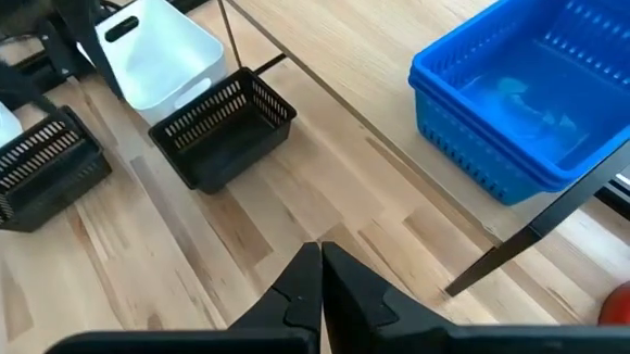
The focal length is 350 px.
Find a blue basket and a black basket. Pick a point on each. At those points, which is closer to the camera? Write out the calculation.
Blue basket: at (525, 72), depth: about 28.8 cm
Black basket: at (29, 179), depth: about 49.3 cm
Compare the depths: 28.8 < 49.3
Closer to the camera: blue basket
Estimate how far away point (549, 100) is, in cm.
27.4
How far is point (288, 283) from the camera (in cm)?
7.5
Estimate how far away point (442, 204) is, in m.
0.408
